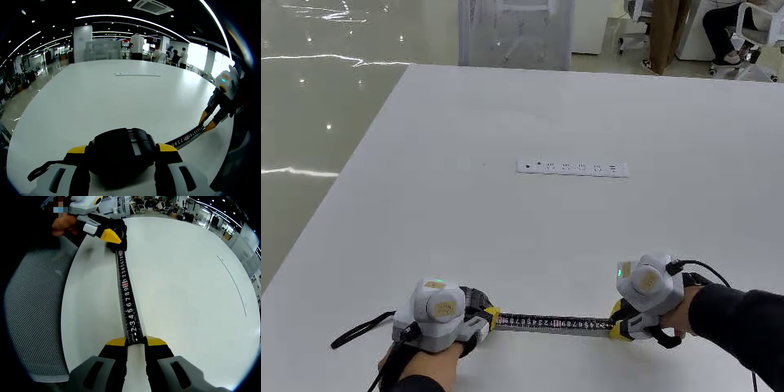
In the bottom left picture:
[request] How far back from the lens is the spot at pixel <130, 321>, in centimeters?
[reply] It's 12.4 centimeters away.
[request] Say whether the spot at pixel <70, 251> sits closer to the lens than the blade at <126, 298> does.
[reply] nope
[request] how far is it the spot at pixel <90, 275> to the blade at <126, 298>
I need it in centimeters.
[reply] roughly 11.4 centimeters
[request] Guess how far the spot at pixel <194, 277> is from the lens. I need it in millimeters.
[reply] It's roughly 168 millimeters from the lens.
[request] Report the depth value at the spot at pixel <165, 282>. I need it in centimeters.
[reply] It's roughly 16.5 centimeters from the lens.
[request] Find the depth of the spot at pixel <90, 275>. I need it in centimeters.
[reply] Its depth is about 18.3 centimeters.
